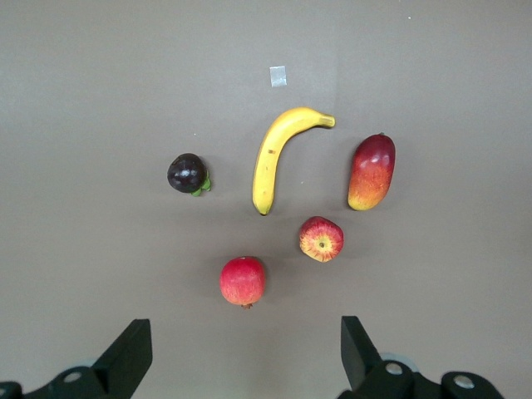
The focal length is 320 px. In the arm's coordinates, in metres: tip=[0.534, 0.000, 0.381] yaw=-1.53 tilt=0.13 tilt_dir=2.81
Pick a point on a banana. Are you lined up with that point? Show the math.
Banana: at (269, 156)
Going straight down, the gripper lands at: (272, 194)
Offset right in the image ≈ -0.003 m
Offset up in the image ≈ 0.062 m
Image right, in the arm's axes = (cos(yaw), sin(yaw)) = (cos(-1.53), sin(-1.53)) = (0.041, -0.999)
Image up, in the arm's axes = (-sin(yaw), cos(yaw)) = (0.999, 0.041)
Move = offset right × image right + offset up × image up = -0.003 × (0.041, -0.999) + 0.062 × (0.999, 0.041) = (0.062, 0.006) m
New position = tip + move = (0.534, 0.000) + (0.062, 0.006) = (0.596, 0.006) m
Distance to move = √(0.062² + 0.006²) = 0.062 m
Lined up (within 0.02 m)? 0.062 ≥ 0.02, so no
